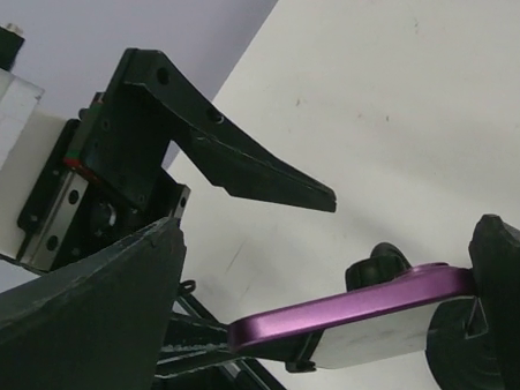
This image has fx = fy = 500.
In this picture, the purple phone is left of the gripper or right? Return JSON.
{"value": "right"}
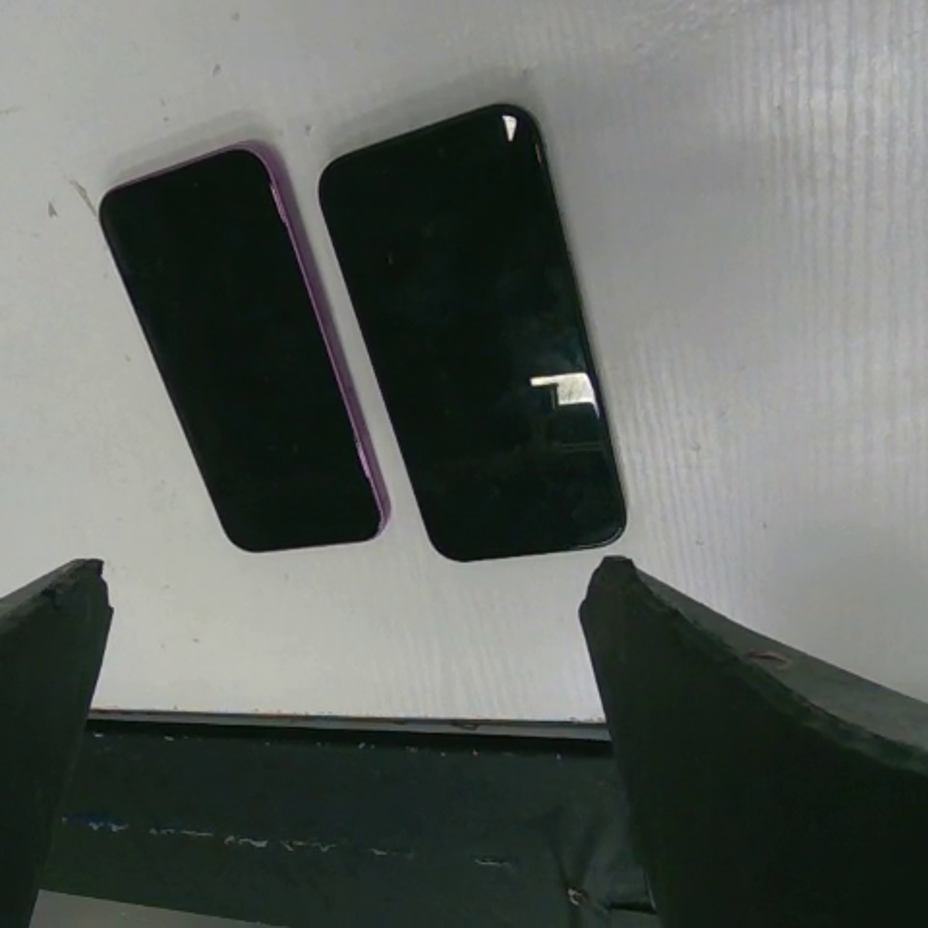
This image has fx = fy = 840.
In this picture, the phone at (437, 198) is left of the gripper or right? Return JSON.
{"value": "right"}
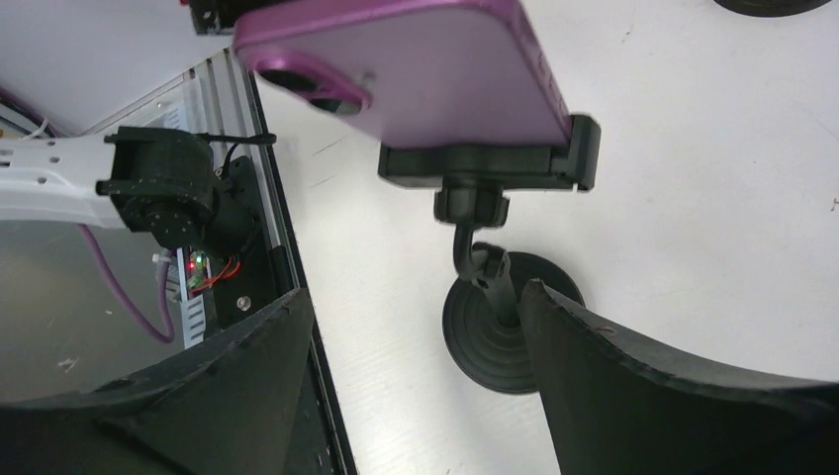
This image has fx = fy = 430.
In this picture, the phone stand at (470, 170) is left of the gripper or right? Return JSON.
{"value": "right"}
